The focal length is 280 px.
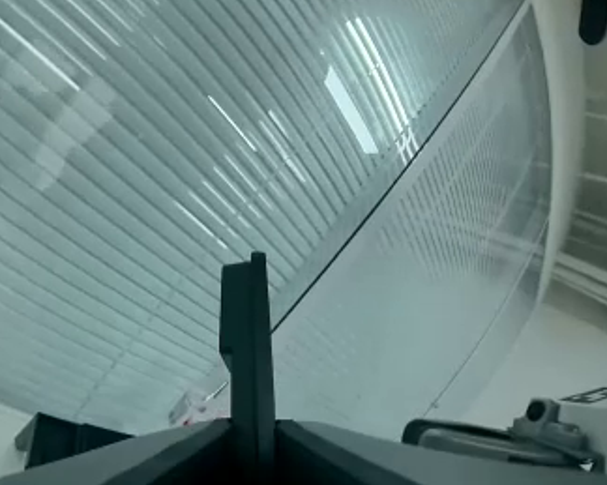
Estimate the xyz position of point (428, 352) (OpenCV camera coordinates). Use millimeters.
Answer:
(416, 345, 865)

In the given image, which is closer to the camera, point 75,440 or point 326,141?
point 75,440

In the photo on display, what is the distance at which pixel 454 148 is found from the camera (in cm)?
62.9

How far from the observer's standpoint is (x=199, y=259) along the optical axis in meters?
0.35

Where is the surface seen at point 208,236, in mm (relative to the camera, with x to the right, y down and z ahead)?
(-121, -9, 353)

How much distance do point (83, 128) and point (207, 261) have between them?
8.54 inches

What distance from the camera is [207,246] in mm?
354

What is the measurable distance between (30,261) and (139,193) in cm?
14.6

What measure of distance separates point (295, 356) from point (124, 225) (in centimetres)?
38.2

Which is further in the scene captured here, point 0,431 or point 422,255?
point 422,255

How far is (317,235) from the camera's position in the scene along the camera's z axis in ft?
1.53

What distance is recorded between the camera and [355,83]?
1.395 ft

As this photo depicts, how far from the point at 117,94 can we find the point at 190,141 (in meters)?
0.10

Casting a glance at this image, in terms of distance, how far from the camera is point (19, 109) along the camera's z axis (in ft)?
0.60

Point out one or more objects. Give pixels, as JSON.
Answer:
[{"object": "handset", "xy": [244, 371]}]

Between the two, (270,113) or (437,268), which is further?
(437,268)

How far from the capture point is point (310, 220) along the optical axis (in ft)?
1.47

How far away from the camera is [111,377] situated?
0.31 metres
